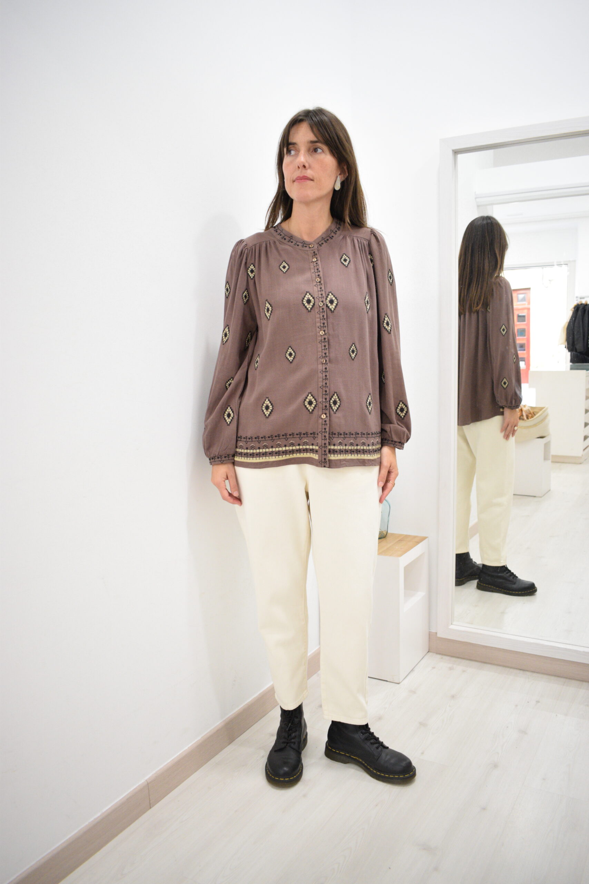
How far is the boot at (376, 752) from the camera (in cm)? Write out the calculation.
Edges: (327, 732), (415, 770)
Real size ~ 25.8 cm
Size in pixels = sqrt((415 - 327)**2 + (770 - 732)**2) = 96 px
Focal length ~ 660 px
Depth = focal length * real size / size in pixels = 660 * 25.8 / 96 = 177.4 cm
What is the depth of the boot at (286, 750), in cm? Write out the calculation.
Edges: (300, 704), (288, 786)
Real size ~ 22.9 cm
Size in pixels = sqrt((300 - 288)**2 + (786 - 704)**2) = 83 px
Depth = focal length * real size / size in pixels = 660 * 22.9 / 83 = 182.1 cm
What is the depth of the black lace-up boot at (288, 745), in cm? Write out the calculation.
Edges: (300, 704), (288, 787)
Real size ~ 23.0 cm
Size in pixels = sqrt((300 - 288)**2 + (787 - 704)**2) = 84 px
Depth = focal length * real size / size in pixels = 660 * 23.0 / 84 = 180.7 cm
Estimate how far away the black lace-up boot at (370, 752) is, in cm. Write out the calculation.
Edges: (327, 733), (416, 772)
Real size ~ 26.1 cm
Size in pixels = sqrt((416 - 327)**2 + (772 - 733)**2) = 97 px
Depth = focal length * real size / size in pixels = 660 * 26.1 / 97 = 177.6 cm
